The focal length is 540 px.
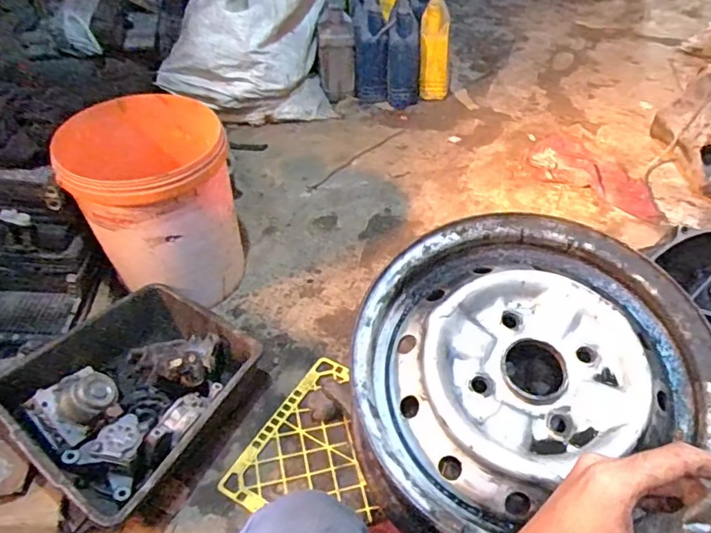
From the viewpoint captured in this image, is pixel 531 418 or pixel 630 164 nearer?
pixel 531 418

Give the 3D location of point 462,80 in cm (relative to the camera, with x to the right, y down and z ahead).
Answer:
(37.0, -62.7, 187.0)

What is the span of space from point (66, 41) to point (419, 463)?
57.68 inches

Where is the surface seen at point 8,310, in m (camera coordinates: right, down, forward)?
(-0.626, 0.083, 1.020)

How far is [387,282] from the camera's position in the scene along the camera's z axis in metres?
0.557

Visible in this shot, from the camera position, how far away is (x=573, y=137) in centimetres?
163.6

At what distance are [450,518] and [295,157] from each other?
128.5 centimetres

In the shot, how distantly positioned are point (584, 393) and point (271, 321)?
777mm

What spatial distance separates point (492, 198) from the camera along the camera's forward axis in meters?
1.444

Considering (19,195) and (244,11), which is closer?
(19,195)

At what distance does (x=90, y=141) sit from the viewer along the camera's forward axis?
1.069 metres

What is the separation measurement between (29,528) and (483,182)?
1.239 metres

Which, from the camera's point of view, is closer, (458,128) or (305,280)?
(305,280)

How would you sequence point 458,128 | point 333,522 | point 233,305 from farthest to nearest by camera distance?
point 458,128, point 233,305, point 333,522

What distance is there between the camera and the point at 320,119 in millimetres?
1746

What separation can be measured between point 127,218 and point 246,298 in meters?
0.322

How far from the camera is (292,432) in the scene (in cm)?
97.4

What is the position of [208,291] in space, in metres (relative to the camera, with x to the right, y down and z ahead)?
(-0.302, 0.054, 1.141)

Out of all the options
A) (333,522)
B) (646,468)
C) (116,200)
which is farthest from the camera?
(116,200)

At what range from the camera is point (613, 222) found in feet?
4.483

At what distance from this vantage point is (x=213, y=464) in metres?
0.945

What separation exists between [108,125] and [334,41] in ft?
2.815

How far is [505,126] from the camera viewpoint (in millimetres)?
1685
